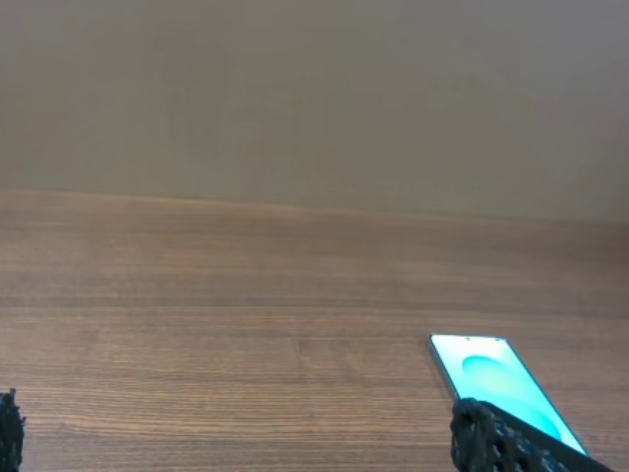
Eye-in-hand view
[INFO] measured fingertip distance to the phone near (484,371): 33.4 centimetres.
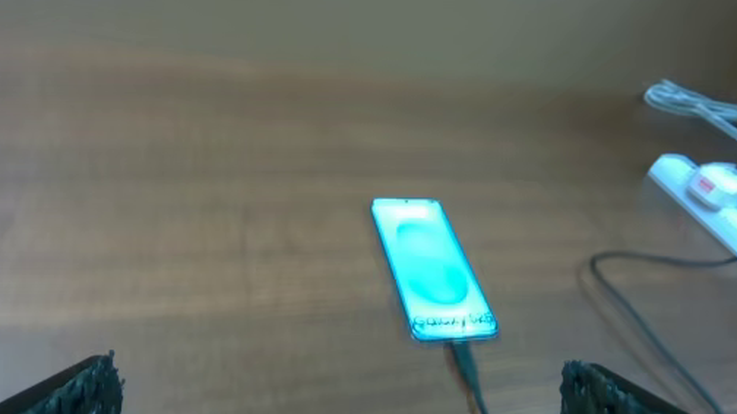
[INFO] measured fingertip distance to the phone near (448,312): 27.3 centimetres.
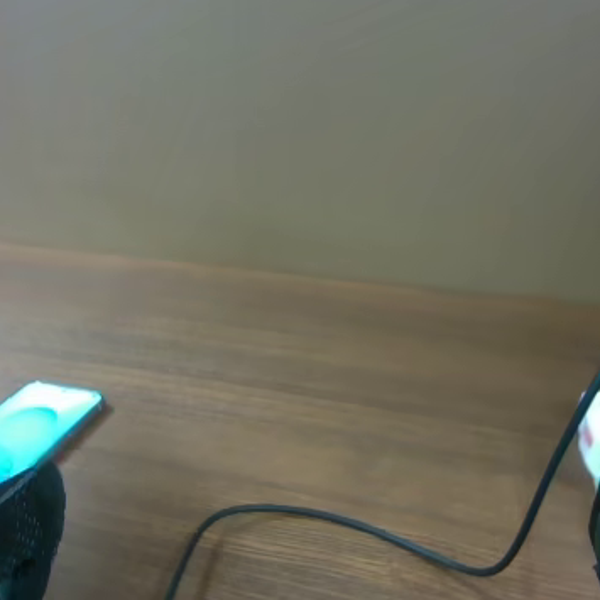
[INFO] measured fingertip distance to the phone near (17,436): 35.0 centimetres.
